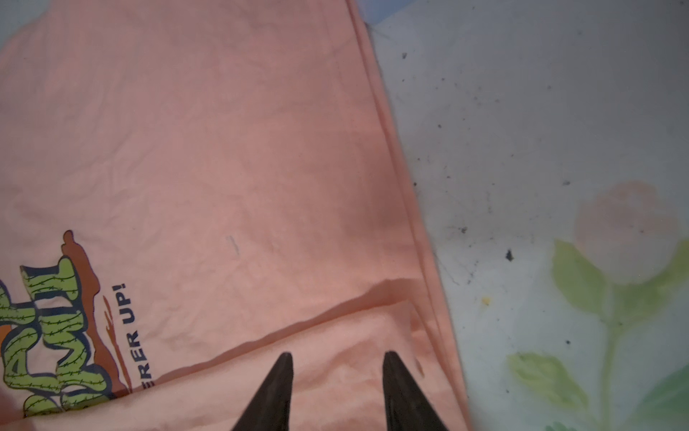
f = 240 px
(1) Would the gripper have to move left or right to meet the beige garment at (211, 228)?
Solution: left
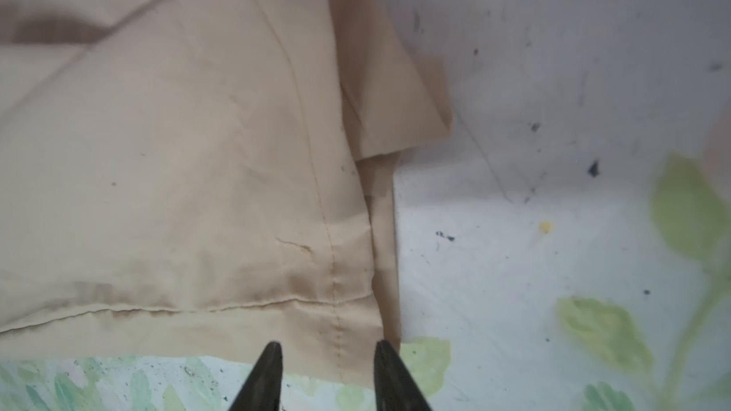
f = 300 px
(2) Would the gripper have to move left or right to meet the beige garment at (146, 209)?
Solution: left
